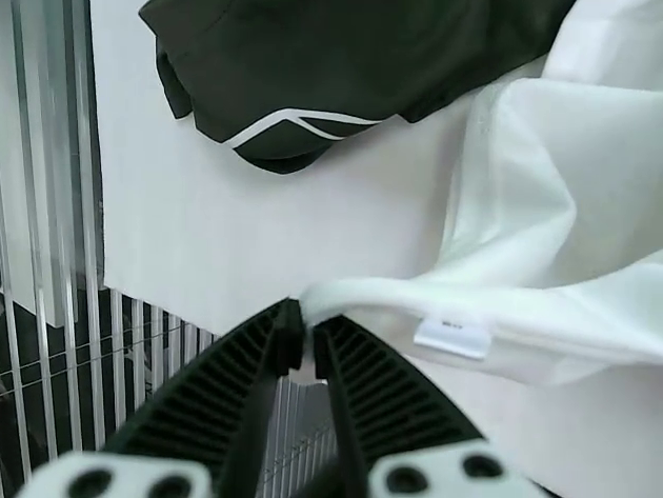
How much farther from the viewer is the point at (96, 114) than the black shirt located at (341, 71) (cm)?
By about 18.2 cm.
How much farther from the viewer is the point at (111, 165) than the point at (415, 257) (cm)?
By about 13.0 cm.
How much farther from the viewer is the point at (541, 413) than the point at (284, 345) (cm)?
By about 9.9 cm.
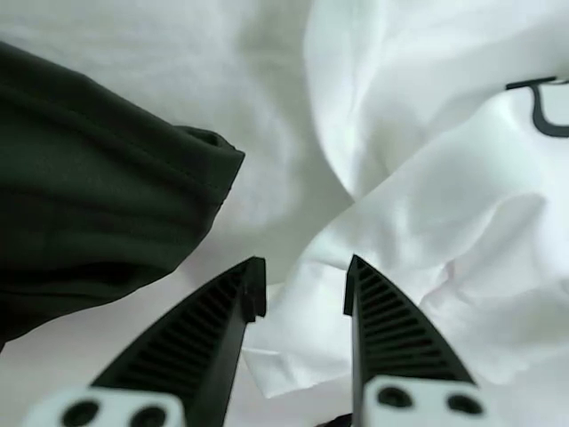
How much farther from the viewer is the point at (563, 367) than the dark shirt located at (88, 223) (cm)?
By about 10.5 cm.
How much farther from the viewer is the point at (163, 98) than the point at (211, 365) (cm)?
By about 3.7 cm.
